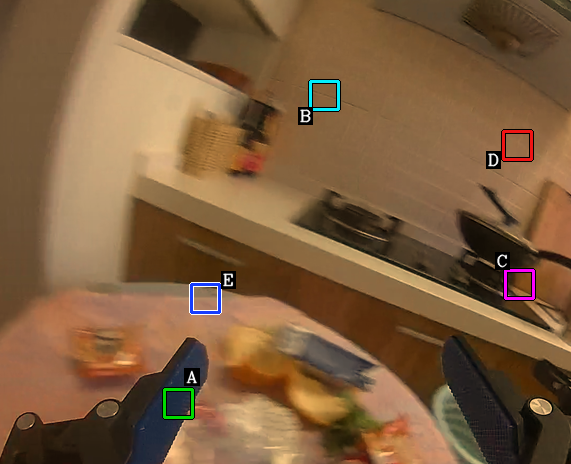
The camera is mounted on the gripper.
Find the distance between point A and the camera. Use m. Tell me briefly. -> Around 0.085 meters.
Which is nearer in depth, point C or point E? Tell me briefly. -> I'd say point E.
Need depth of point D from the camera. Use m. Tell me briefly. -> That's 0.963 meters.
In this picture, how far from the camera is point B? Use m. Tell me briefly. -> Maybe 1.091 meters.
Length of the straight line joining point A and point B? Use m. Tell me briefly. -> It's about 1.152 meters.
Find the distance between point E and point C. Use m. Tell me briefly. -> Estimated: 1.126 meters.
